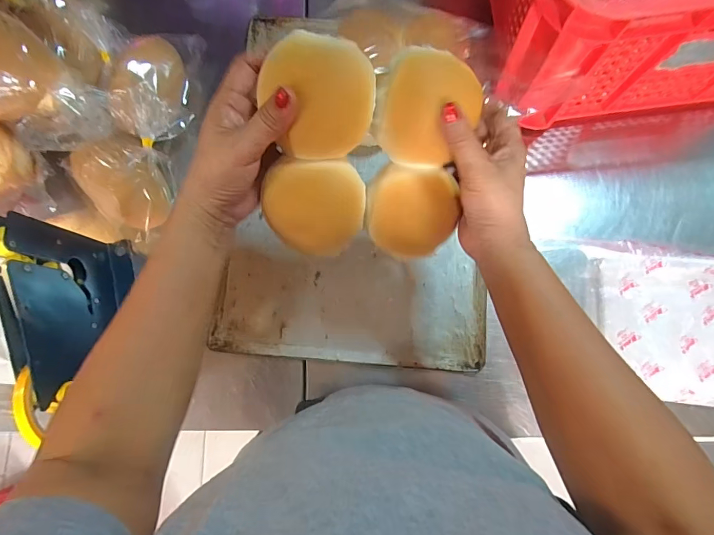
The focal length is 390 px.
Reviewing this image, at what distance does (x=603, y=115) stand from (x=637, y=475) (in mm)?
443

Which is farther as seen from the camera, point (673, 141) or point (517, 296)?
point (673, 141)

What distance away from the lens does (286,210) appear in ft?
1.052

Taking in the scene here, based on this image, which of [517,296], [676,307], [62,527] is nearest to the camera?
[62,527]

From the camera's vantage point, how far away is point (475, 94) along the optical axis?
0.307m

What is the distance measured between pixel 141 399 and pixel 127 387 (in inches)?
0.49

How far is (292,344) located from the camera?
47.3 cm

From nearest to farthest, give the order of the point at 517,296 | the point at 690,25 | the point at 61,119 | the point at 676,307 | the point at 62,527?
1. the point at 62,527
2. the point at 517,296
3. the point at 690,25
4. the point at 676,307
5. the point at 61,119

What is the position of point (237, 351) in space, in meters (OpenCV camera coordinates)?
(-0.142, 0.101, 0.470)

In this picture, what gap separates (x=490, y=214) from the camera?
30.1 centimetres

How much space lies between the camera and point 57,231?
421 mm

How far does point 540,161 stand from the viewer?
507 millimetres

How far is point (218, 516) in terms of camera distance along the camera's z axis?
179mm

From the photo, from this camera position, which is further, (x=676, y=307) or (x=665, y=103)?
(x=665, y=103)

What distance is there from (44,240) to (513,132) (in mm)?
464

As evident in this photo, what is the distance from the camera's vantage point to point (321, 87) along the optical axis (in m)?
0.279

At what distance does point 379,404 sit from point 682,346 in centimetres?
35.8

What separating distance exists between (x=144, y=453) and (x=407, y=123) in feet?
0.988

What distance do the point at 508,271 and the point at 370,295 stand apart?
20.3 cm

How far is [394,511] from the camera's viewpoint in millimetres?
189

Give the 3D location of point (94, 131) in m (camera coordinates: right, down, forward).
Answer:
(-0.315, -0.163, 0.473)

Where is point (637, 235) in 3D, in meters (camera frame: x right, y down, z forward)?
(0.343, -0.039, 0.482)

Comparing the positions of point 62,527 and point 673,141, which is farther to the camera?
point 673,141
